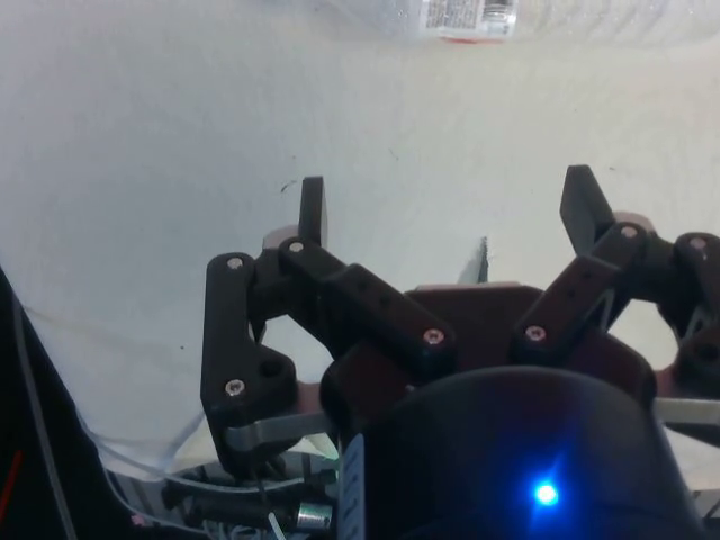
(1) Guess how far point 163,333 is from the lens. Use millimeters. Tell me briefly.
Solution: Approximately 599 mm.
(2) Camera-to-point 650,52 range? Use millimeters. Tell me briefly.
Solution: Roughly 414 mm.
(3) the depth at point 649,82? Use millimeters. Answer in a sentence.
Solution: The depth is 429 mm.
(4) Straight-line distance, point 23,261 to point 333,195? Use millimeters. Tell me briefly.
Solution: Straight line: 248 mm.
